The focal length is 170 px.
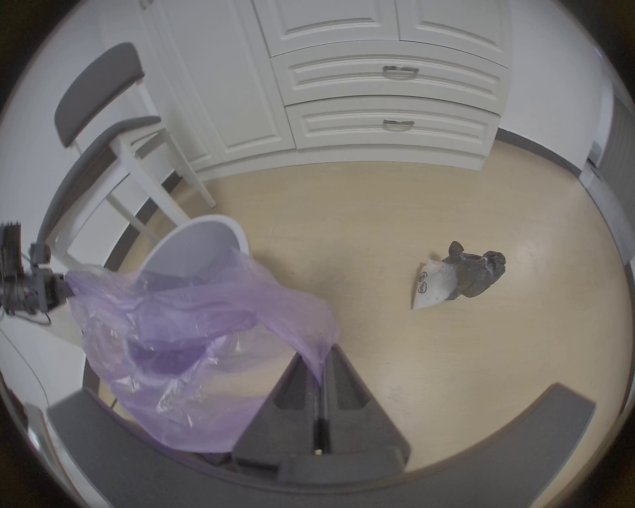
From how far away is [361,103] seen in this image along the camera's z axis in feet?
1.464

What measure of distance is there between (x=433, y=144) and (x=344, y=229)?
1.638 feet

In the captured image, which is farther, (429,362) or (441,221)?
(441,221)

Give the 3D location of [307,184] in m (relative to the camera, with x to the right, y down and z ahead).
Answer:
(-0.040, -0.270, 0.627)

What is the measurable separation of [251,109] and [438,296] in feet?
2.725

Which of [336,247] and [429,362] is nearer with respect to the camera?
[429,362]

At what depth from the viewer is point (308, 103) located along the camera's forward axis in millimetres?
478

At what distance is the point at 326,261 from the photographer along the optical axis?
425 millimetres

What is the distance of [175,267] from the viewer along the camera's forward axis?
0.244 metres

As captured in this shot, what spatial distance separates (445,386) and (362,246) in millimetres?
359

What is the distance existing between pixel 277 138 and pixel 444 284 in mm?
749

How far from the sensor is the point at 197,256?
26.2 centimetres

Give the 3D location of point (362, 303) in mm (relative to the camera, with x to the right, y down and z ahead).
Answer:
(96, 102, 352)

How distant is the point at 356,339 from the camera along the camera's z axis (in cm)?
31.3

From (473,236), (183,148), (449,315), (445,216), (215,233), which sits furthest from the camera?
(183,148)

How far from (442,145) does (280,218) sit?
0.661 metres

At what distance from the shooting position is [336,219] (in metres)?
0.495

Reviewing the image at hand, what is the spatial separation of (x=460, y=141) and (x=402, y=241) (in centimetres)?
50.4

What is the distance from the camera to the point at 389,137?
1.738 ft

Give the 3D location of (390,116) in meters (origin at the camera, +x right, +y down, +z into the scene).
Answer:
(0.250, -0.474, 0.464)

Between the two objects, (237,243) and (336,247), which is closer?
(237,243)

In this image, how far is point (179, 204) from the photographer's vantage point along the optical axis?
0.789 meters

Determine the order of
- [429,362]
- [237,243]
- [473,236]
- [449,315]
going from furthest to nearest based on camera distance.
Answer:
1. [473,236]
2. [449,315]
3. [429,362]
4. [237,243]
